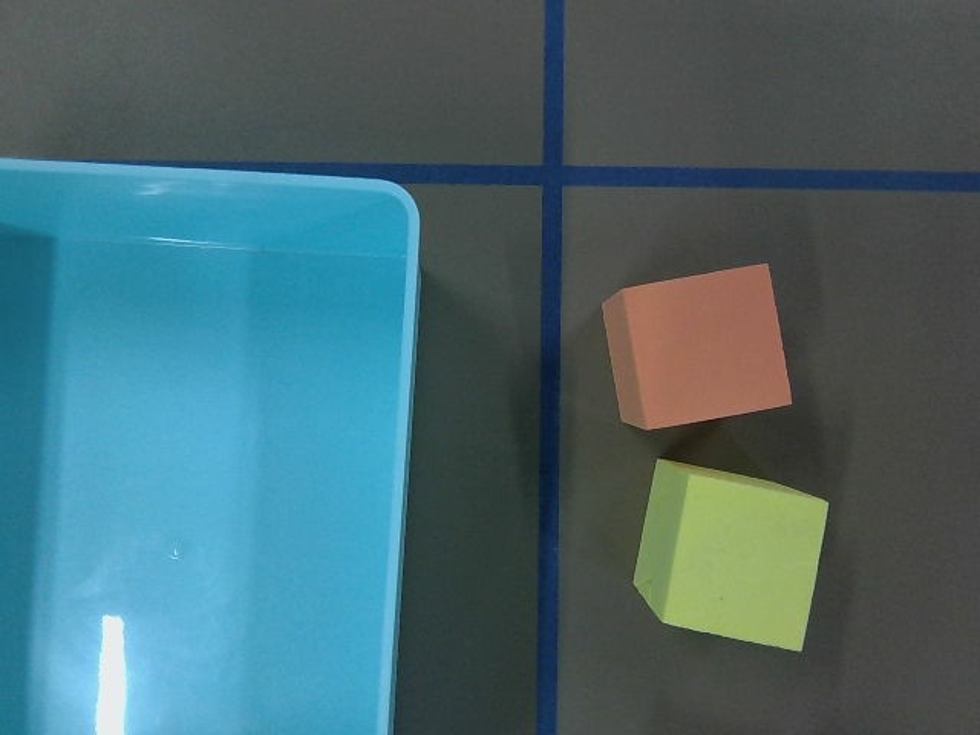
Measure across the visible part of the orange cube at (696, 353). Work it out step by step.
Actual size: about 6.1 cm
Edges: (684, 278), (708, 420)
Size in the image = sqrt((708 - 684)^2 + (420 - 278)^2) = 144 px
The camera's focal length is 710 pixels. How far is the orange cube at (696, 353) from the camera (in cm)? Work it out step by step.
Depth = focal length * actual size / size in the image = 710 * 6.1 / 144 = 30.1 cm
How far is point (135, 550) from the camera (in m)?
0.358
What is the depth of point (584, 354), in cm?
36.1
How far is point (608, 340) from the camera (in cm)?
35.9
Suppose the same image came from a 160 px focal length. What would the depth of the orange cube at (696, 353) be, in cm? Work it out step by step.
Depth = focal length * actual size / size in the image = 160 * 6.1 / 144 = 6.8 cm
